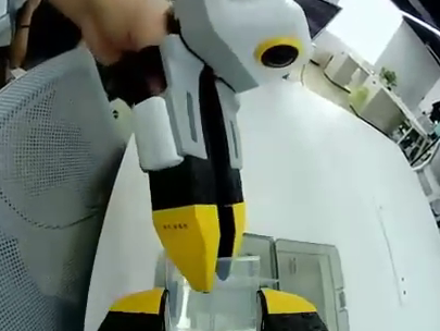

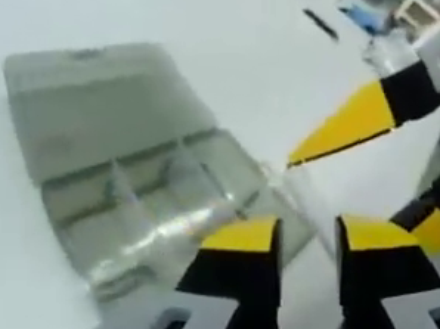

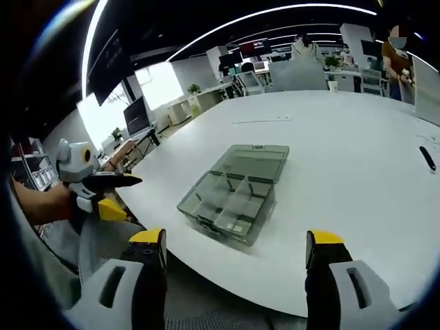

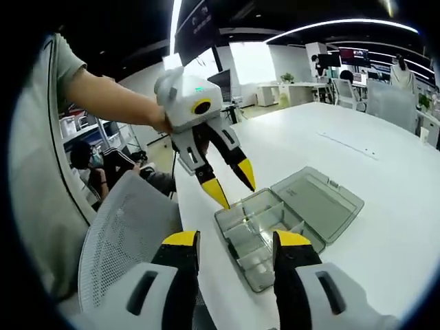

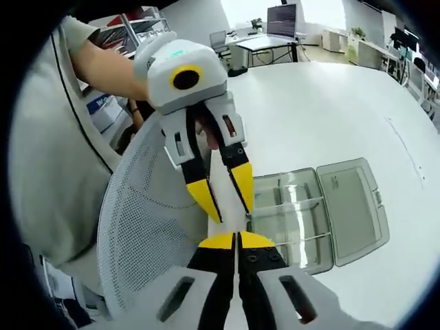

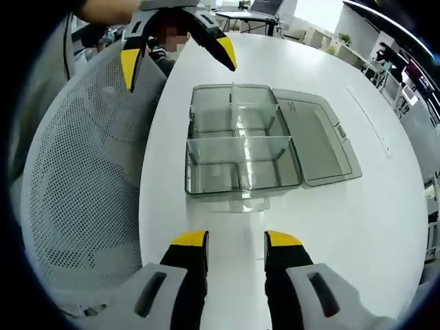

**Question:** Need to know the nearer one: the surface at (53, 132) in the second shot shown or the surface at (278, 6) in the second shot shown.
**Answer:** The surface at (53, 132) in the second shot shown sits closer.

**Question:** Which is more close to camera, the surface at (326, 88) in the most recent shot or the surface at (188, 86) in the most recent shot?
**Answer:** the surface at (188, 86) in the most recent shot

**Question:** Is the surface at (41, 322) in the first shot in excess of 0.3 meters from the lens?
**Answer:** Nope

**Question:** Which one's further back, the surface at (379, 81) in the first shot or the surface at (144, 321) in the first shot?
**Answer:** The surface at (379, 81) in the first shot is deeper.

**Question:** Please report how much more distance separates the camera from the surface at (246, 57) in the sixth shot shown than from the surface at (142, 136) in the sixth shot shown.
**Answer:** 0.106 meters more distance.

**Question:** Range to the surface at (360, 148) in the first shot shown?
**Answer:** Around 0.654 meters.

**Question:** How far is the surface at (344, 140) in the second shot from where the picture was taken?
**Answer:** Its depth is about 0.117 meters.

